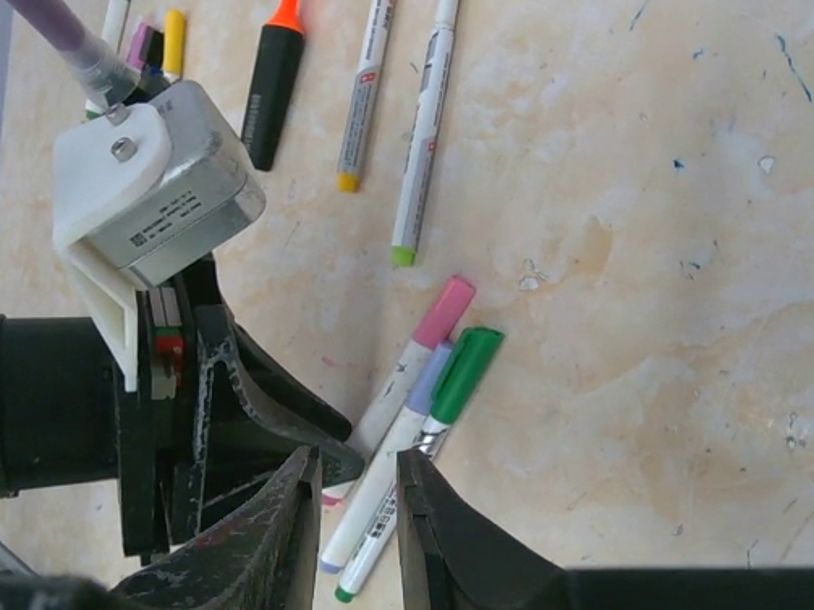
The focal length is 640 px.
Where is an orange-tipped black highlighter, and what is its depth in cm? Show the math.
Location: (275, 78)
Opposite edges: (254, 71), (296, 79)
Size in pixels = √((296 - 254)² + (79 - 71)²) = 43 px
True size ≈ 2.3 cm
Distance = focal length × true size / size in pixels = 640 × 2.3 / 43 = 34.2 cm
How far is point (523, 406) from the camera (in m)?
0.240
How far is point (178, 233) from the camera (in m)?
0.154
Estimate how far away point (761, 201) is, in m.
0.189
